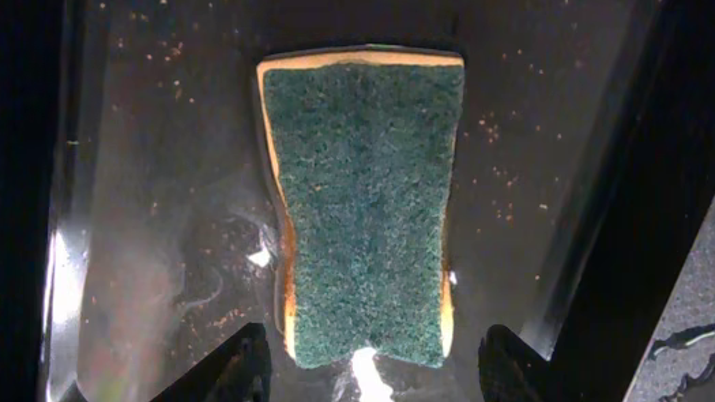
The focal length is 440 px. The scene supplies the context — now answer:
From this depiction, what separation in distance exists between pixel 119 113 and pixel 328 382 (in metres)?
0.115

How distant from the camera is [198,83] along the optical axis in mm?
133

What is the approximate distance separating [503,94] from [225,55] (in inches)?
3.37

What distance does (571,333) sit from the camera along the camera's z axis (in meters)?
0.152

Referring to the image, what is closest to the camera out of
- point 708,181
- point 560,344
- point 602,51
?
point 708,181

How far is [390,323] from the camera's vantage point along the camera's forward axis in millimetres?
129

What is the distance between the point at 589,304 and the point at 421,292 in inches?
2.53

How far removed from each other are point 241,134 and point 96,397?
11.0 centimetres

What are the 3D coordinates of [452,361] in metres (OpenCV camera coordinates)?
(0.036, 0.060, 0.164)

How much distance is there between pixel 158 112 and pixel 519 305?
0.137 metres

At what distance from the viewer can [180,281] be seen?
151 millimetres

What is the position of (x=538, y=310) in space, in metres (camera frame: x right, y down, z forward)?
(0.066, 0.040, 0.158)

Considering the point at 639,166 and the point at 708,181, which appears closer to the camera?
the point at 708,181

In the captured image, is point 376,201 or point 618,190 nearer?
point 376,201

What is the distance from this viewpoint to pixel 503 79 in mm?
135

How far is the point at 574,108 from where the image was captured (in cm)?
13.9

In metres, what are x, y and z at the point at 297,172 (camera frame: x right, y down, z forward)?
(-0.015, -0.007, 0.116)

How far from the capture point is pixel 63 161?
0.448ft

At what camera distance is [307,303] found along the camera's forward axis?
0.126m

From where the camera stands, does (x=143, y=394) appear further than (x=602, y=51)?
Yes

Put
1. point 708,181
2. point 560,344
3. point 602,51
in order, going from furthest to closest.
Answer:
point 560,344, point 602,51, point 708,181

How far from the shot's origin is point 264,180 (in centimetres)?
14.2

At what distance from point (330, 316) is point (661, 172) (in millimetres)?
106
